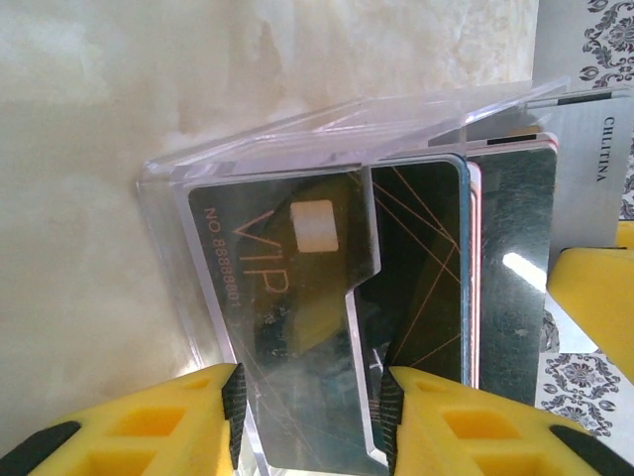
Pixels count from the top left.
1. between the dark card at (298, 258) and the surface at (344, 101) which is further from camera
The surface at (344, 101).
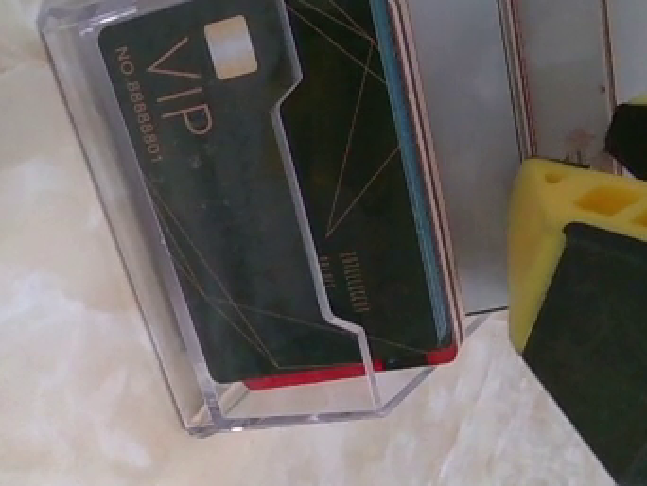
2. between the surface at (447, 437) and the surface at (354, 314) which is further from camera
The surface at (447, 437).
